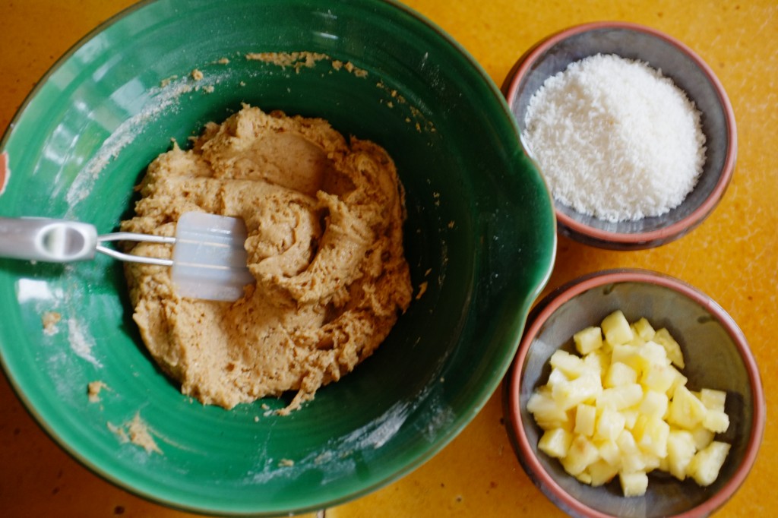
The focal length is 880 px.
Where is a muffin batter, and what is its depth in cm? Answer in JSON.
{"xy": [288, 251], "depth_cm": 39.6}
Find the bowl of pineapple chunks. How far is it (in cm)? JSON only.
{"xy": [635, 397], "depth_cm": 42.6}
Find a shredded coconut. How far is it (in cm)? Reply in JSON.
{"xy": [615, 138], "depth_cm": 44.5}
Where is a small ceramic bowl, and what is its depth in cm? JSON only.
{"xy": [703, 370], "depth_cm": 44.3}
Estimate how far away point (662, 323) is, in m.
0.449
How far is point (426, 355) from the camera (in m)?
0.389
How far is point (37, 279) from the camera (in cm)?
36.3
